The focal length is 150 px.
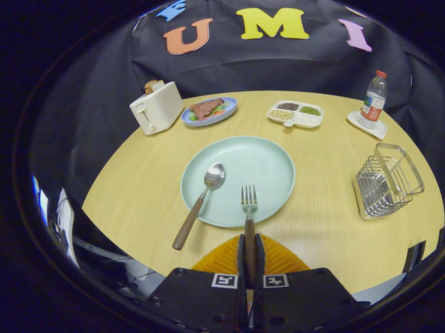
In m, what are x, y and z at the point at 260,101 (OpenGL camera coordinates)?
(0.134, 0.291, -0.513)

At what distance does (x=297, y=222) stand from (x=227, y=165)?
18.6 centimetres

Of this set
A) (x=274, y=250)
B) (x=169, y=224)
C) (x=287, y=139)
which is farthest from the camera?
(x=287, y=139)

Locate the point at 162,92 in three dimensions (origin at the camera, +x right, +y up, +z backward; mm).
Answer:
(-225, 290, -425)

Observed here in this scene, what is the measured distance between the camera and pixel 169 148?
0.414 meters

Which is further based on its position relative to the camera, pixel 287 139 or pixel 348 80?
pixel 348 80

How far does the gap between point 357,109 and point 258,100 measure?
1.382 feet

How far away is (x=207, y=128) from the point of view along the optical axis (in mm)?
442

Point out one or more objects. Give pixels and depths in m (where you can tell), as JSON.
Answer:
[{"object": "water bottle", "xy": [374, 101]}, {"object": "pale green plate", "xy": [256, 158], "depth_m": 0.298}, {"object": "cream toaster", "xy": [155, 108], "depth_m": 0.417}, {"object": "wire cutlery holder", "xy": [386, 181]}, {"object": "fork", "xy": [249, 203], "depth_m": 0.226}, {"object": "spoon", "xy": [201, 198], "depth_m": 0.238}]

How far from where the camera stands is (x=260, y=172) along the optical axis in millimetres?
271

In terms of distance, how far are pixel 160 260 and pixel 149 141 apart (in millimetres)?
431

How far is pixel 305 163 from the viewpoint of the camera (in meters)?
0.267

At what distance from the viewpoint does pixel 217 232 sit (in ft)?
0.712

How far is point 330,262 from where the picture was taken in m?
0.126

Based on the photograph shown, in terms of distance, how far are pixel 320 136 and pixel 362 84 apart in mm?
729

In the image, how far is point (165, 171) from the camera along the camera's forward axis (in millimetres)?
348

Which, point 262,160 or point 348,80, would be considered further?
point 348,80

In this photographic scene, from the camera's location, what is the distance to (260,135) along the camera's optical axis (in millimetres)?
361
